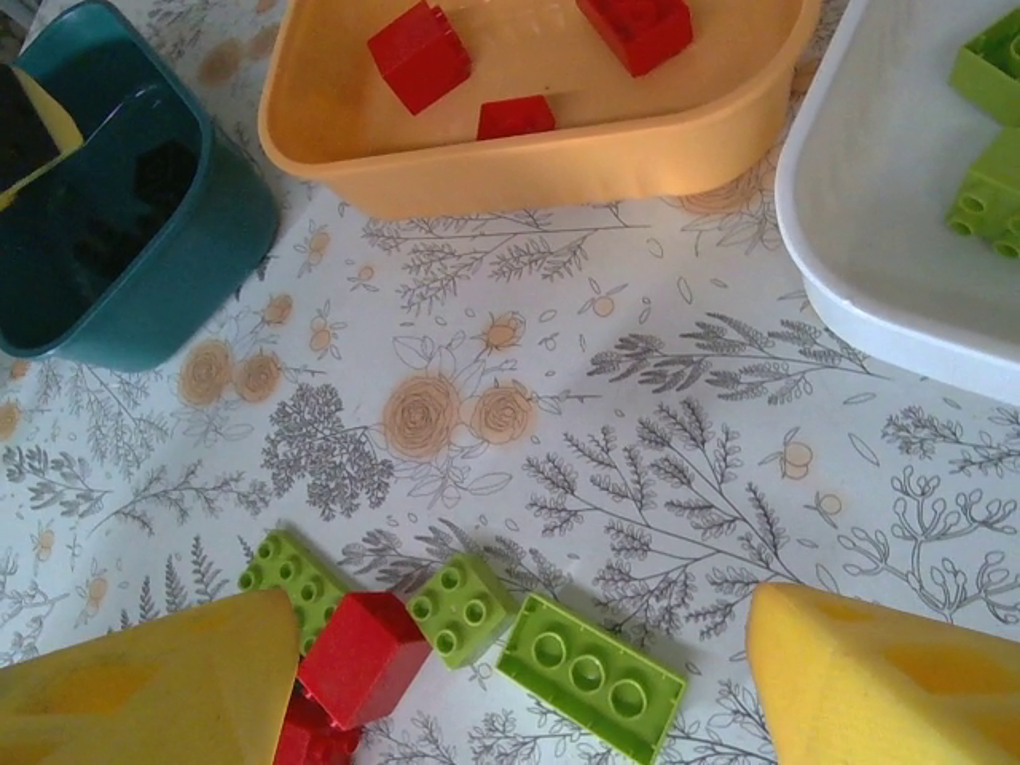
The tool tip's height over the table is 15.4 cm.
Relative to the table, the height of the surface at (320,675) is 3.1 cm.
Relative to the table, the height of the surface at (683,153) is 4.4 cm.
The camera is 24.7 cm above the table.
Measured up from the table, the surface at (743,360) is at 0.0 cm.
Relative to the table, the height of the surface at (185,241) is 5.4 cm.
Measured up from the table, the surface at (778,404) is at 0.0 cm.
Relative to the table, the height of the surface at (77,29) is 5.8 cm.
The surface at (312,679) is 3.2 cm above the table.
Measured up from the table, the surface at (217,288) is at 1.7 cm.
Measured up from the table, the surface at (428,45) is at 3.3 cm.
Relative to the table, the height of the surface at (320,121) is 3.5 cm.
